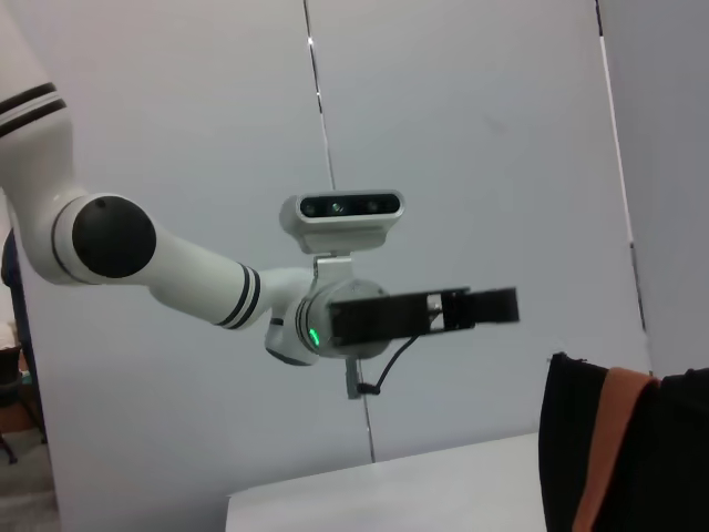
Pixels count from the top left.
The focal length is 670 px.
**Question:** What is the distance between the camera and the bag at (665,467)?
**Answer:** Approx. 27.6 cm

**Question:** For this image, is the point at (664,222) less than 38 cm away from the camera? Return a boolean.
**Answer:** False

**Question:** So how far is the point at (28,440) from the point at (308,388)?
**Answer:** Approx. 401.8 cm

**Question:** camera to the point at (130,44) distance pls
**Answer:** Approx. 84.8 cm

